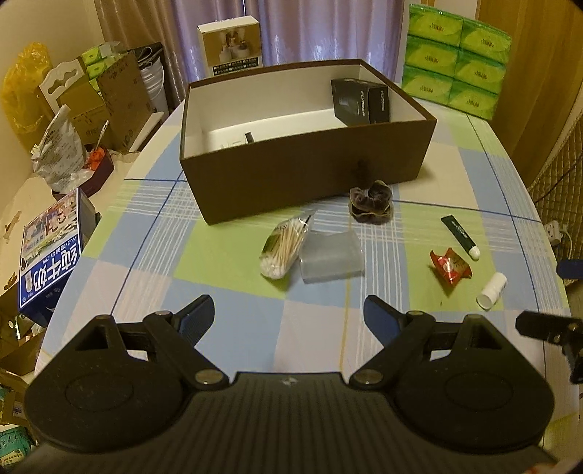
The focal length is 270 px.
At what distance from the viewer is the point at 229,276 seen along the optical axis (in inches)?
12.74

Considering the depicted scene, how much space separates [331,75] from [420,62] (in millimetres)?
260

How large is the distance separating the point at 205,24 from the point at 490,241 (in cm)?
72.6

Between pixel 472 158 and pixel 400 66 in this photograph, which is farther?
pixel 400 66

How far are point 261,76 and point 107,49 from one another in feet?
3.820

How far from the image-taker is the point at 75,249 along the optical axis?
419 mm

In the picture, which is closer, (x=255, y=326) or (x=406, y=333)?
(x=406, y=333)

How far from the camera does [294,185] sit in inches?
13.90

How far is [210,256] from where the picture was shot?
0.342 metres

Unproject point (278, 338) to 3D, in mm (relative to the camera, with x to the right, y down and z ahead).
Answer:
(-11, 113, 275)

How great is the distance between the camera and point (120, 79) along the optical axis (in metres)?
0.916

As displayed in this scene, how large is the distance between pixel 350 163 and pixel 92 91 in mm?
1105

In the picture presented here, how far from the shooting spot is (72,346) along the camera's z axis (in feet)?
0.202

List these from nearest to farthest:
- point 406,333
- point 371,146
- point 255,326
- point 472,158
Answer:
point 406,333, point 255,326, point 371,146, point 472,158

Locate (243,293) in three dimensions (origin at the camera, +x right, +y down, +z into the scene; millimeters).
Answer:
(-54, 70, 309)

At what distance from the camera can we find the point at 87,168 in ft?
2.793

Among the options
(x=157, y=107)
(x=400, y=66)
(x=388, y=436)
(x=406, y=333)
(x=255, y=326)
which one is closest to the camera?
(x=388, y=436)

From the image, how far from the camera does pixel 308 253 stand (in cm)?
32.7

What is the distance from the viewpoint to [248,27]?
1.557 ft

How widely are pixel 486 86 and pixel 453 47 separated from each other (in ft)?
0.416

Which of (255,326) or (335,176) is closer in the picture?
(255,326)

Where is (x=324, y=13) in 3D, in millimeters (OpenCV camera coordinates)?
(185, -1157, 1082)

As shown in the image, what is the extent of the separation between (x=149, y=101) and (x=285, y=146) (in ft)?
4.469
